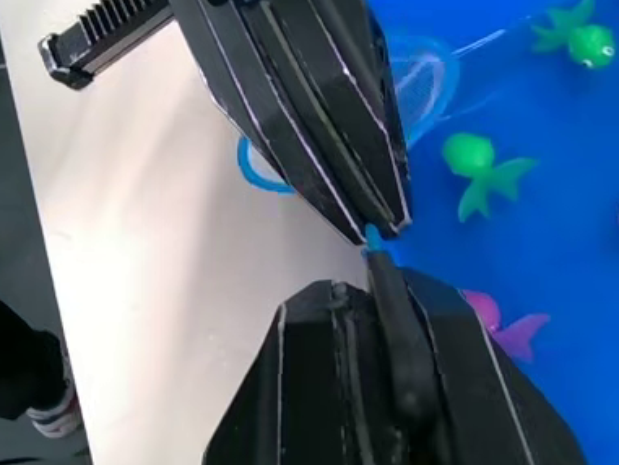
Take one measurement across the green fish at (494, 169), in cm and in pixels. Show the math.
True span ≈ 2.8 cm
Edges: (465, 177), (534, 159)
Apparent span = √((534 − 465)² + (177 − 159)²) = 71 px
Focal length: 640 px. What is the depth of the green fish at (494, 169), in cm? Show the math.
Distance = focal length × true span ÷ apparent span = 640 × 2.8 ÷ 71 = 25.2 cm
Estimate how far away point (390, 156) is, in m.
0.109
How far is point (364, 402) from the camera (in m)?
0.066
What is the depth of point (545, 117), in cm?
25.4
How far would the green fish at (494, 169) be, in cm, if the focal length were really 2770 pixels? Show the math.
Distance = focal length × true span ÷ apparent span = 2770 × 2.8 ÷ 71 = 109.2 cm
